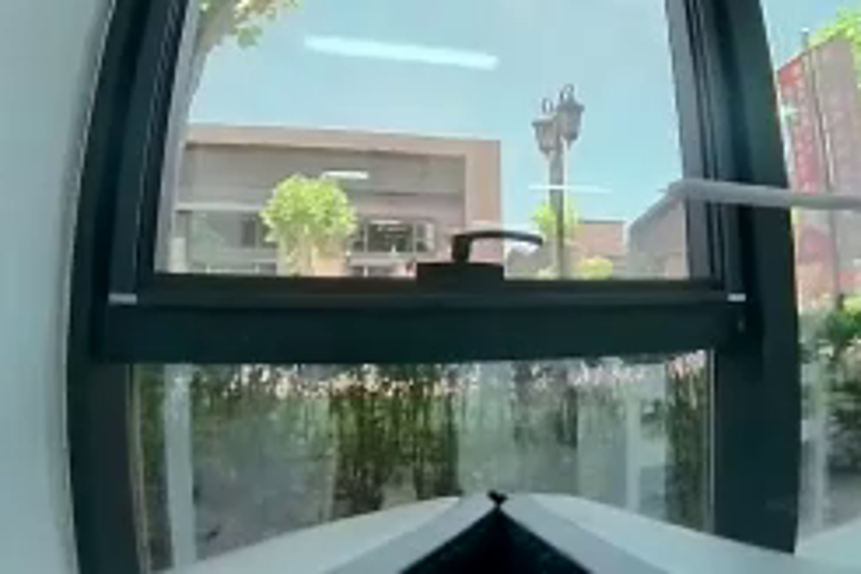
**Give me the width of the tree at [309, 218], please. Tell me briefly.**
The real width of the tree at [309, 218] is roughly 11.3 cm.

